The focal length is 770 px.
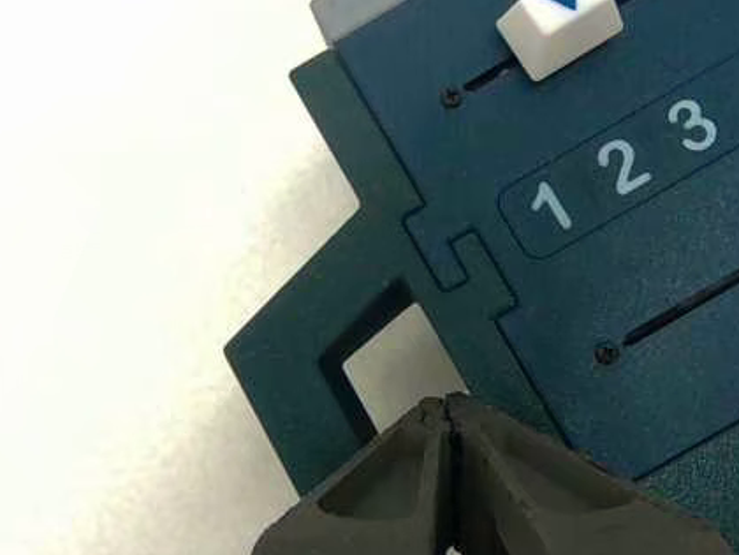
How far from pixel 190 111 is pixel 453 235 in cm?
12.5

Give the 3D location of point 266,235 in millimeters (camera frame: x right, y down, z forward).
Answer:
(-30, -12, 229)

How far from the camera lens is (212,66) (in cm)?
23.9

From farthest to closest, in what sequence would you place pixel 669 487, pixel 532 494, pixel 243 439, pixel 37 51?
pixel 37 51 → pixel 243 439 → pixel 669 487 → pixel 532 494

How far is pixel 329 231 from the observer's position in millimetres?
227

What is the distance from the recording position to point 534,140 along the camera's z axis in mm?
145

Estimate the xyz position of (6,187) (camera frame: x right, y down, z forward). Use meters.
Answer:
(-0.113, -0.028, 0.241)

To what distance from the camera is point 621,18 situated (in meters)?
0.146

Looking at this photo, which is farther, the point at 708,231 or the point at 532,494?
the point at 708,231

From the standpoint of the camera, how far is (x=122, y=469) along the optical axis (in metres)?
0.226

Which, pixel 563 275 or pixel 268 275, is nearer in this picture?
pixel 563 275

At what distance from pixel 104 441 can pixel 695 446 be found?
0.546 feet

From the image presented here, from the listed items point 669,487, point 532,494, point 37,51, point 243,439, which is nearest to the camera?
point 532,494

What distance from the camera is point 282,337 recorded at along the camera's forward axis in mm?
147

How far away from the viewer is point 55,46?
0.246m

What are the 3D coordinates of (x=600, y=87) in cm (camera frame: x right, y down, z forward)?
(4.4, -3.6, 14.4)

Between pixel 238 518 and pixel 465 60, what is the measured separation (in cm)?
14.6

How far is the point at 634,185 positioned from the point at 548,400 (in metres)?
0.043

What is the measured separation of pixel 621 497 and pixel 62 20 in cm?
23.0

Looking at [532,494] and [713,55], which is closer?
[532,494]

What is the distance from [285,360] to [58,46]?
0.158 metres

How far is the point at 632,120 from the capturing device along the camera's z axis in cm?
14.3

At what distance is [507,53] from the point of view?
0.485 ft
